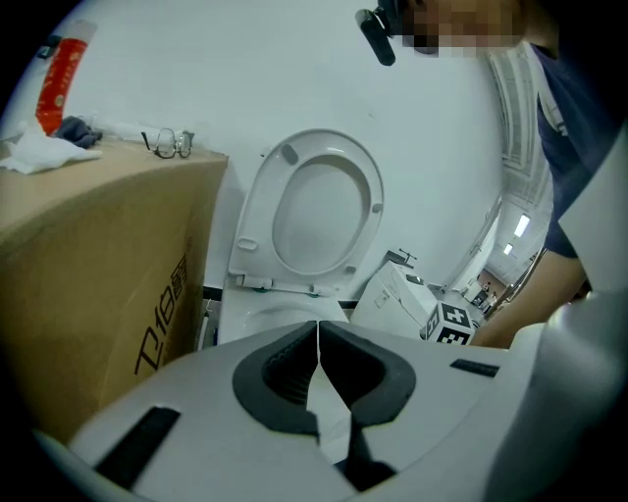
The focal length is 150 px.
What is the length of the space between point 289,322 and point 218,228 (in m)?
0.41

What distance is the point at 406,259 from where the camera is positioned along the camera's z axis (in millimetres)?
978

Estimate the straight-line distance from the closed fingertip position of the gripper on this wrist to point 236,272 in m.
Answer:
0.27

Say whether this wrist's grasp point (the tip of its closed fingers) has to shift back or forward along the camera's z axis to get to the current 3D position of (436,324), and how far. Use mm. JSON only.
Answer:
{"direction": "forward", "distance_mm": 75}

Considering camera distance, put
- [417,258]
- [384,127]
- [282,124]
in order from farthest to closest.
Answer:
[417,258]
[384,127]
[282,124]

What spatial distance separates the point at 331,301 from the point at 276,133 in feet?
1.87

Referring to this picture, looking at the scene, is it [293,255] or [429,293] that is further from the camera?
[429,293]

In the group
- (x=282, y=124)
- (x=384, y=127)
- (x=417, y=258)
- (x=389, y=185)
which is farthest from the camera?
(x=417, y=258)

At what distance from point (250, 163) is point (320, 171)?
10.54 inches

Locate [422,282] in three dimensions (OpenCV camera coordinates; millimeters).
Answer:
(718, 228, 860)

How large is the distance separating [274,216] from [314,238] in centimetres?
12.0

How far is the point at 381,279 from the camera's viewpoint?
853mm

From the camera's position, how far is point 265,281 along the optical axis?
1.147ft

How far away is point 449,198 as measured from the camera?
86.6 centimetres

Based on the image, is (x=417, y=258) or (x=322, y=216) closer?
(x=322, y=216)

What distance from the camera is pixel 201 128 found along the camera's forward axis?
30.0 centimetres

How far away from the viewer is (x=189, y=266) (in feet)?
0.98

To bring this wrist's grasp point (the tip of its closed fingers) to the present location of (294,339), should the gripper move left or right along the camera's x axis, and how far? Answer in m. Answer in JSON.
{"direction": "left", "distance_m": 0.019}

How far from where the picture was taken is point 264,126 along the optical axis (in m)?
0.37

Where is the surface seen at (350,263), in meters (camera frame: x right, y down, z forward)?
(0.104, 0.042, 0.428)

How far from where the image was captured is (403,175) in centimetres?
62.5

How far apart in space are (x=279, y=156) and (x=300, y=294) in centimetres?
36.0

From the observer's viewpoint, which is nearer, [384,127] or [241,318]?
[241,318]

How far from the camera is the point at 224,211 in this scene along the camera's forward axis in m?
0.46

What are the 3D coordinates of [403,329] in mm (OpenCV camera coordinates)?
(445, 409, 630)

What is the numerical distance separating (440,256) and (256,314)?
1.74 meters

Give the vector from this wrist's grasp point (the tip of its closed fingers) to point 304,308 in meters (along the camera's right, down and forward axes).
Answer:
(-0.040, 0.121, 0.307)
